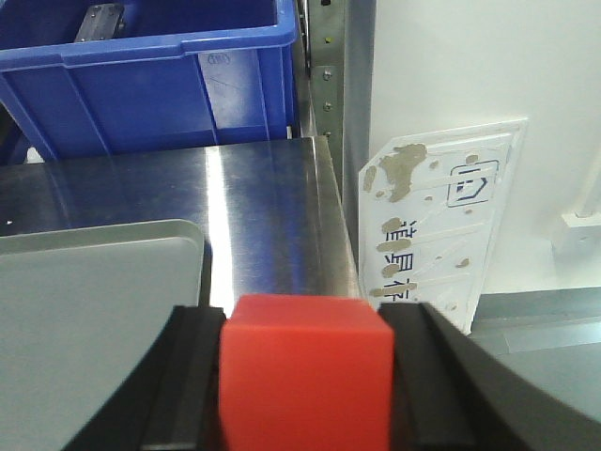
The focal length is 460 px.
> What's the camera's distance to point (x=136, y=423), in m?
0.072 m
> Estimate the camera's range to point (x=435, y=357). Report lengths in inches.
3.5 in
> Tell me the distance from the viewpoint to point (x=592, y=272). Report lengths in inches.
46.9 in
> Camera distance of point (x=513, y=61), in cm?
78.1 cm
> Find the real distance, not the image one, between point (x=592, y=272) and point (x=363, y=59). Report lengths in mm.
860 mm
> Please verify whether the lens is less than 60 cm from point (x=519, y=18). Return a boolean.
false
